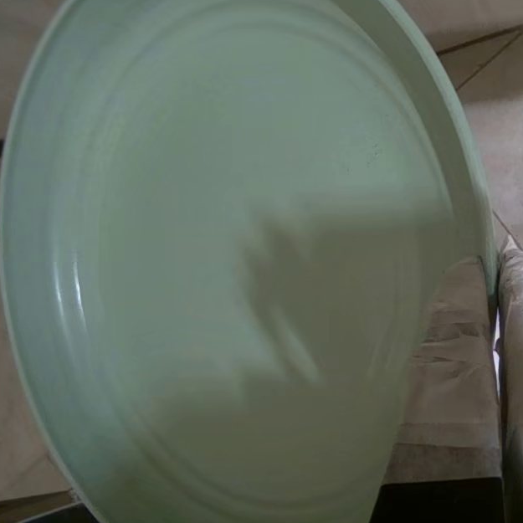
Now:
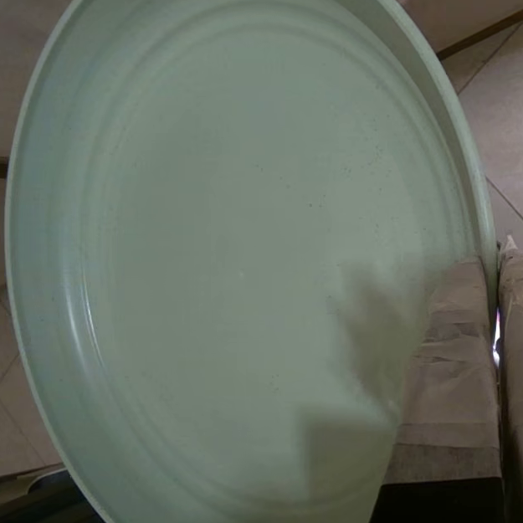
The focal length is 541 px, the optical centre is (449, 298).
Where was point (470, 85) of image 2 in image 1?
[464, 89]
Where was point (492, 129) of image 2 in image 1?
[484, 136]
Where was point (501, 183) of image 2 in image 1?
[489, 193]
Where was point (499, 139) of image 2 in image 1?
[490, 147]
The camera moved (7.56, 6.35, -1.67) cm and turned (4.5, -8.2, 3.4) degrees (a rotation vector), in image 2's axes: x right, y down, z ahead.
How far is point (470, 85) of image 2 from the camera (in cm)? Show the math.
Match in image 1: (464, 89)
Lens distortion: small
Corrected for the turn = (464, 89) rotated by (-4.5, 8.2, -3.4) degrees = (530, 131)
Parallax in x = 530 - 470 = 60 px
Pixels from centre = 530 - 449 = 81 px
Depth = (focal length * move right - pixels from centre * move ahead) / parallax = (541 * 7.56 - 81 * (-1.67)) / 60 = (4089.96 - (-135.27)) / 60 = 4225.23 / 60 = 70.4 cm
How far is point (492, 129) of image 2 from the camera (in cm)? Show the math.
Match in image 1: (484, 136)
Lens distortion: small
Corrected for the turn = (484, 136) rotated by (-4.5, 8.2, -3.4) degrees = (553, 175)
Parallax in x = 553 - 492 = 61 px
Pixels from centre = 553 - 449 = 104 px
Depth = (focal length * move right - pixels from centre * move ahead) / parallax = (541 * 7.56 - 104 * (-1.67)) / 61 = (4089.96 - (-173.68)) / 61 = 4263.64 / 61 = 69.9 cm
